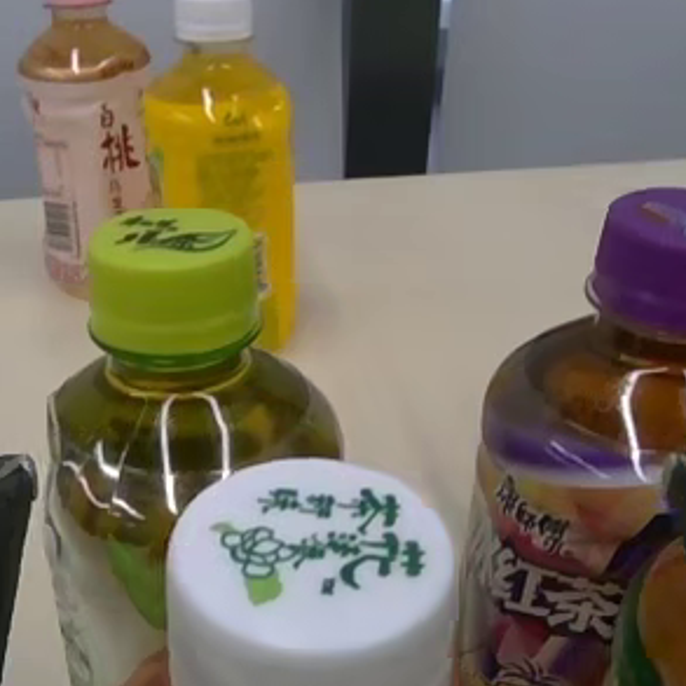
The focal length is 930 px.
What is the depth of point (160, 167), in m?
0.364
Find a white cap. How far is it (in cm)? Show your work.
Position in the image: (310, 565)
Opposite edges: (169, 614), (455, 614)
Size in pixels = 455 - 169 = 286 px
Actual size ≈ 2.7 cm
Depth = focal length × actual size / size in pixels = 930 × 2.7 / 286 = 8.8 cm
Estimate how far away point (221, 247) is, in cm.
15.2
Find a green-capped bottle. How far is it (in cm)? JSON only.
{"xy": [181, 406], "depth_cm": 16.0}
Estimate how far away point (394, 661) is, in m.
0.084
